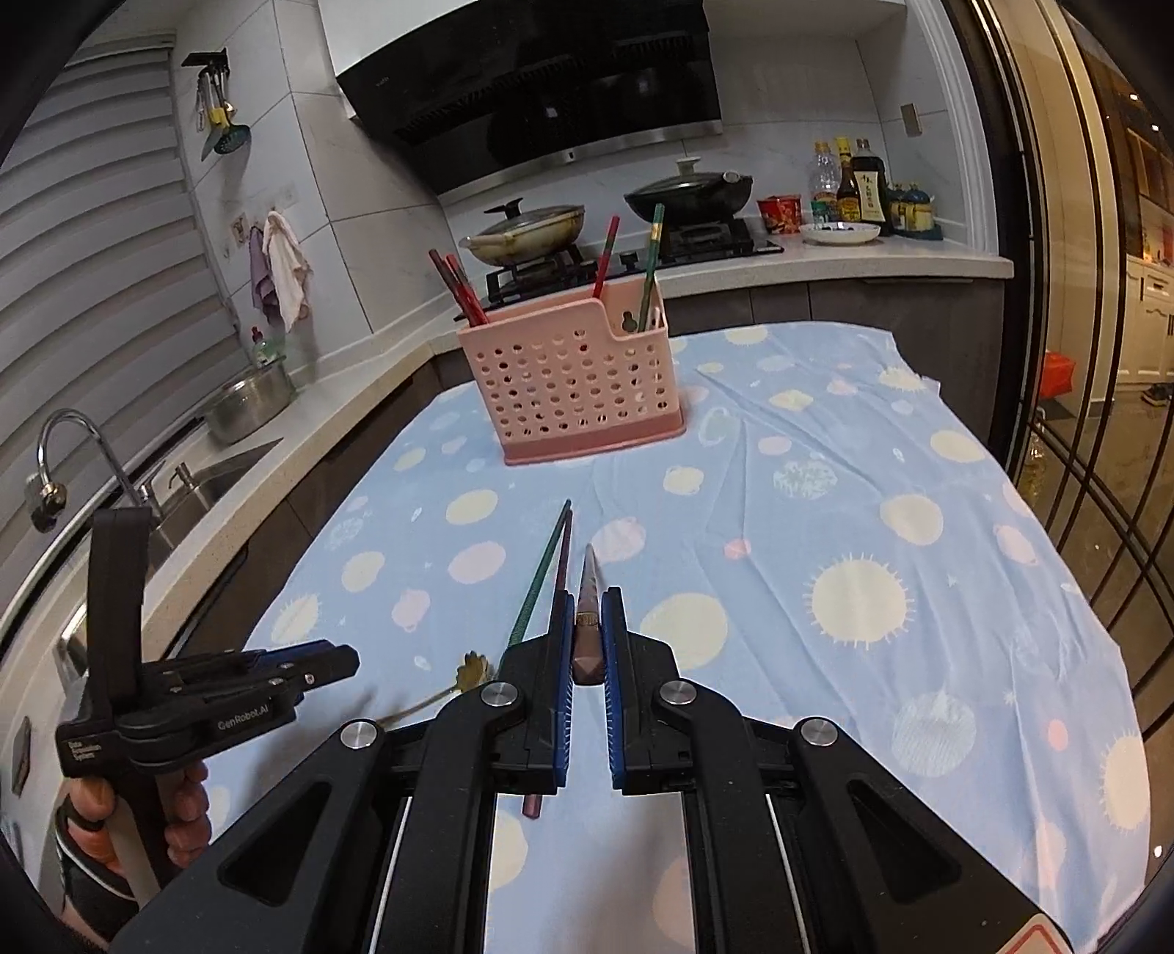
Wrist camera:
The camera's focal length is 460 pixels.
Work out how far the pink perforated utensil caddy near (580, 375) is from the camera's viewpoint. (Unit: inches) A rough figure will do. Approx. 16 inches.
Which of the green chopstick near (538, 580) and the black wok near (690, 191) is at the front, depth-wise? The green chopstick.
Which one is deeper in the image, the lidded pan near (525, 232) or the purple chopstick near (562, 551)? The lidded pan.
